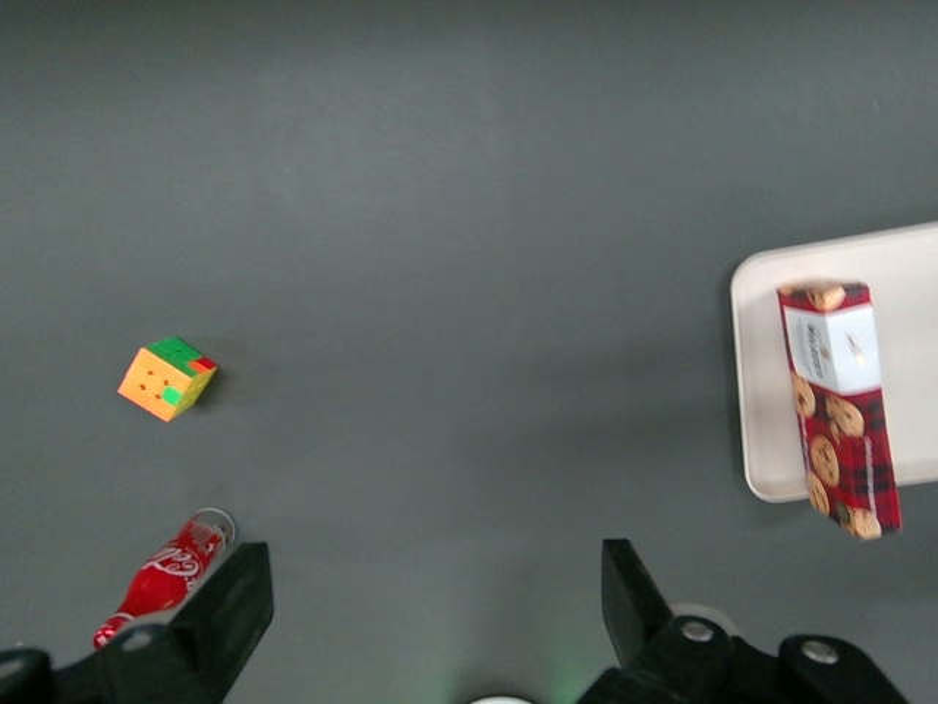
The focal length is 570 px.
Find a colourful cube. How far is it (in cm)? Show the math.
Location: (167, 374)
Endpoints: (144, 408), (188, 344)
Apparent size = √((188 − 144)² + (408 − 344)²) = 78 px
True size ≈ 7.6 cm
Distance = focal length × true size ÷ apparent size = 570 × 7.6 ÷ 78 = 55.5 cm
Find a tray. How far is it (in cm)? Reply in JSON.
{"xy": [897, 260], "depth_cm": 55.3}
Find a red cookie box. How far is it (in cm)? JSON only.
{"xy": [828, 326], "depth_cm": 48.9}
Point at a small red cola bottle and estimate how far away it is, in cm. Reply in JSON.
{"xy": [161, 585], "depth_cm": 51.2}
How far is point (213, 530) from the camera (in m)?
0.612
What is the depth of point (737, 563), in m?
0.636
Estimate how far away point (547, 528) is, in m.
0.634
